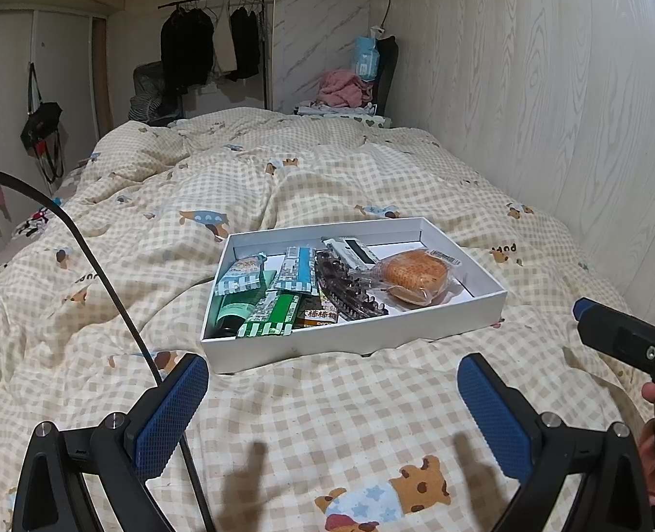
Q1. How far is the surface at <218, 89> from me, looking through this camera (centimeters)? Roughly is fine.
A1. I'd say 216 cm.

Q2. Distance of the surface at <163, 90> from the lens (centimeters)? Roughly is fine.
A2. It's 181 cm away.

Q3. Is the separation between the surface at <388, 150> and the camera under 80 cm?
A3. yes

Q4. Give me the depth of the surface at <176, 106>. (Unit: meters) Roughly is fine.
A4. The depth is 1.97 m.

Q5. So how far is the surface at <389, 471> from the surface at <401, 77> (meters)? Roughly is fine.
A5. 1.74 m

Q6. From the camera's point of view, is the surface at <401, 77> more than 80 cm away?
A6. yes

